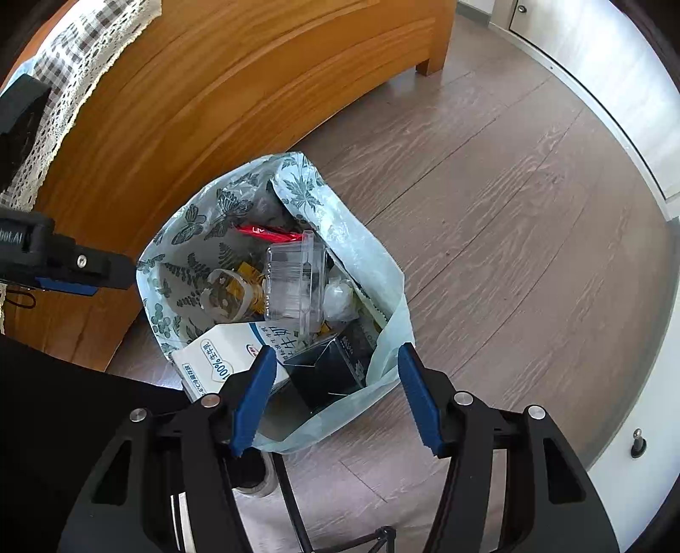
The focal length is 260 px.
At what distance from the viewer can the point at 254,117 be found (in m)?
0.303

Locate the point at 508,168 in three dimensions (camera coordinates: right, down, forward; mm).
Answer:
(350, -234, 418)

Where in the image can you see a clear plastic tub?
(293, 285)

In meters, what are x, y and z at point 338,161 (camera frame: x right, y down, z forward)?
(0.002, -0.235, 0.469)

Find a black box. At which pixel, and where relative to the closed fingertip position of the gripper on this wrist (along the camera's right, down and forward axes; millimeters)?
[327,370], offset (-11, 46, 108)

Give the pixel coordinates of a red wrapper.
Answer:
(264, 232)

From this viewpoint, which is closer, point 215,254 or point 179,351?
point 179,351

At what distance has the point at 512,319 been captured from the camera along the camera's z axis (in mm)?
387

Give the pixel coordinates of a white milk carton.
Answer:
(217, 362)

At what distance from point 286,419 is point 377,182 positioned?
40.7 cm

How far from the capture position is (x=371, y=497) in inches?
15.01

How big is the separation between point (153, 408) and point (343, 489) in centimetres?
37.9

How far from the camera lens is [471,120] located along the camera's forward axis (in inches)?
17.40

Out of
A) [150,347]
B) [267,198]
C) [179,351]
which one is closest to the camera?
[179,351]

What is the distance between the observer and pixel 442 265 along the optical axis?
418mm

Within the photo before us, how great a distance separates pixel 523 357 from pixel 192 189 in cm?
62.0

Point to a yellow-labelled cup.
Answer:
(228, 296)

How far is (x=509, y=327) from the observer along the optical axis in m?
0.386

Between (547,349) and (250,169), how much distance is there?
55.3 centimetres

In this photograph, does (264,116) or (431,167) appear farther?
(431,167)

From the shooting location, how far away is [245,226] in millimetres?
306

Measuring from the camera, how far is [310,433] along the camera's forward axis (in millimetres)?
225
